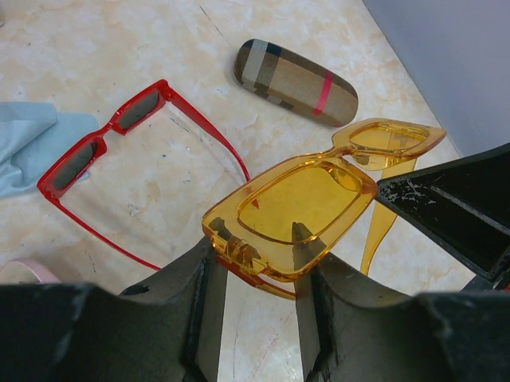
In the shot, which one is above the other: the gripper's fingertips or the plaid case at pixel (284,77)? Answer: the plaid case at pixel (284,77)
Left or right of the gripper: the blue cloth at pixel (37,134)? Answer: left
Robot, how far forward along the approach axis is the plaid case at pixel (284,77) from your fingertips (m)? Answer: 0.242 m
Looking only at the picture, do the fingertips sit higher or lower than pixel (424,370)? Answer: higher
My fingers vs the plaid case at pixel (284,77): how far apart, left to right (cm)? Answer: right 2.5 cm
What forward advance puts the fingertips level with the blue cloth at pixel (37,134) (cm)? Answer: 12.5 cm
